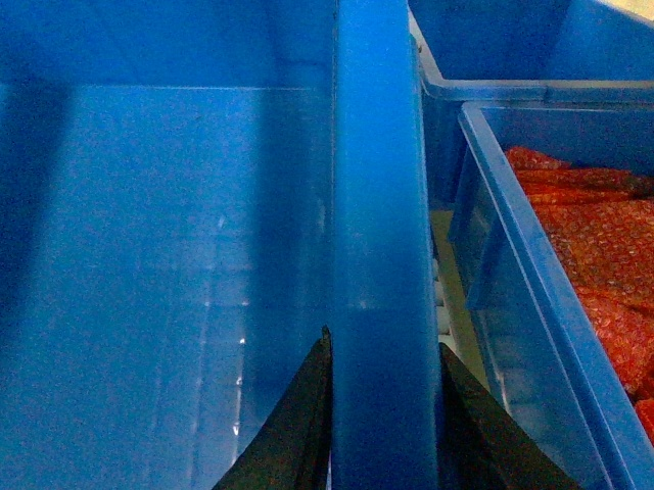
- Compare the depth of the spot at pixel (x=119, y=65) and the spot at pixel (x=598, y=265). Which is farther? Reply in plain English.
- Of the spot at pixel (x=119, y=65) and the spot at pixel (x=598, y=265), the camera is farther from the spot at pixel (x=598, y=265).
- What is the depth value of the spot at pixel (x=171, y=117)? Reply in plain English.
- Relative to the camera, the spot at pixel (x=171, y=117) sits at a depth of 260 millimeters.
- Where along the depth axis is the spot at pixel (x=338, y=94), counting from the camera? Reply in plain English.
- In camera coordinates, the spot at pixel (x=338, y=94) has a depth of 85 millimeters.
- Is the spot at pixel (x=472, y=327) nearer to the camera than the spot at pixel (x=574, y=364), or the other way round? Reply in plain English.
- Of the spot at pixel (x=574, y=364) and the spot at pixel (x=472, y=327), the shallower in depth is the spot at pixel (x=574, y=364).
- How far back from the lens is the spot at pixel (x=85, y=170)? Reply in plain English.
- The depth of the spot at pixel (x=85, y=170) is 263 millimeters.
